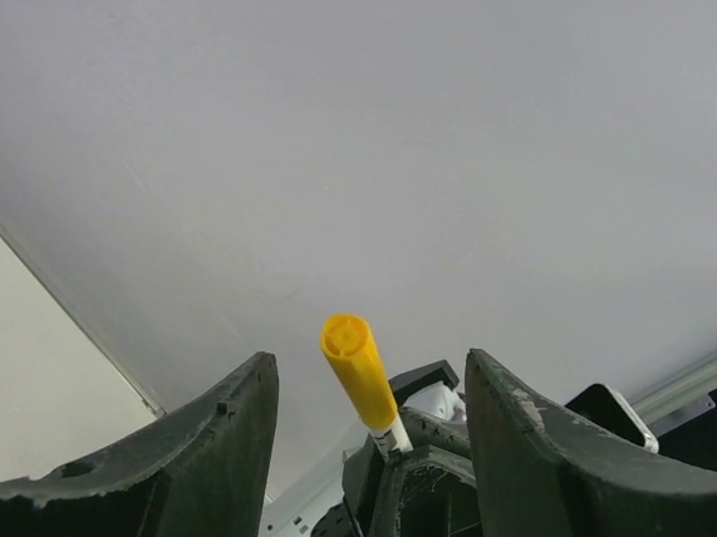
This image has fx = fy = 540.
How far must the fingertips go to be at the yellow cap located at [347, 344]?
Straight-line range from the fingertips to the yellow cap located at [347, 344]: 2.4 centimeters.
